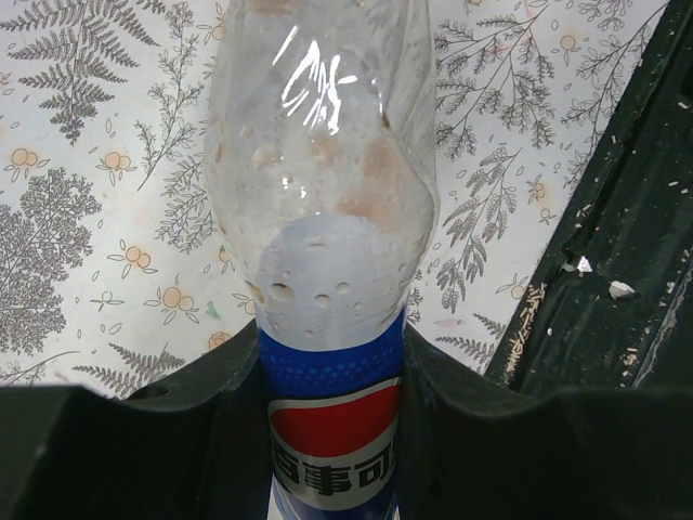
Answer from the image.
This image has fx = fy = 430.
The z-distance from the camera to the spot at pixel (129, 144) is 27 cm.
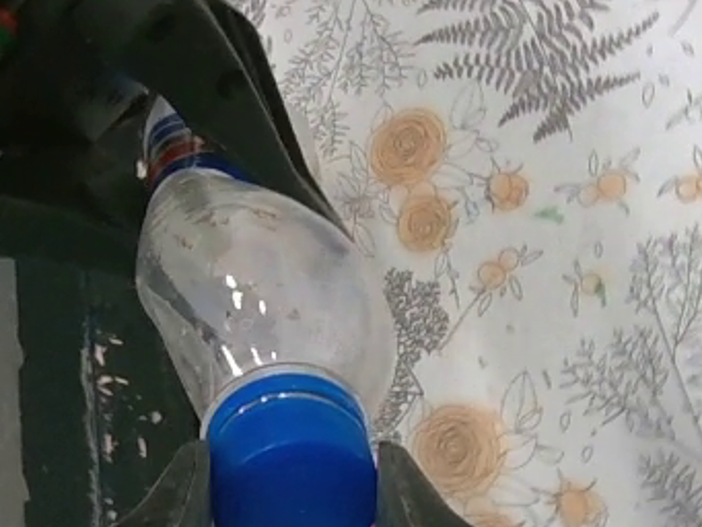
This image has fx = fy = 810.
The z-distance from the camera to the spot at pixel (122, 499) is 41 cm.
